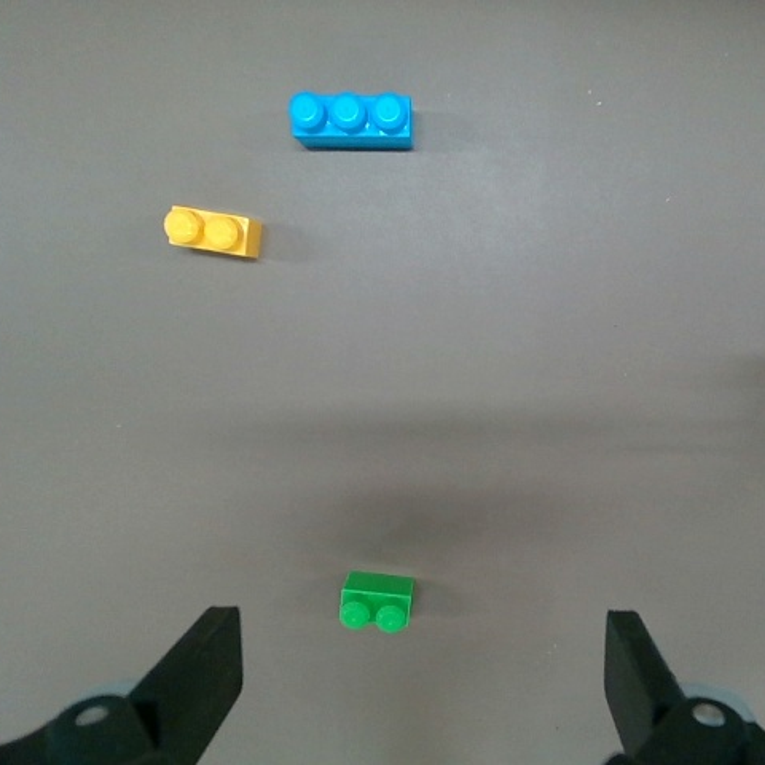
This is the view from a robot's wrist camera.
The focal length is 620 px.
Input: What size is the green brick along its longest edge? Answer in a sentence.
Output: From one end to the other, the green brick is roughly 6.2 centimetres.
Input: Which lies at a shorter distance from the camera: the green brick or the yellow block? Answer in a sentence.
Output: Between the green brick and the yellow block, the one that comes first in depth is the yellow block.
Input: how wide the green brick is? Answer in a sentence.
Output: Edge to edge, the green brick spans 4.4 centimetres.
Input: Now find how far the yellow block at <217, 231> is from the green brick at <373, 598>. Answer in a sentence.
Output: The real-world distance between the green brick at <373, 598> and the yellow block at <217, 231> is approximately 34.1 centimetres.
Input: What's the actual width across the yellow block? Answer in a sentence.
Output: The width across the yellow block works out to 3.1 centimetres.
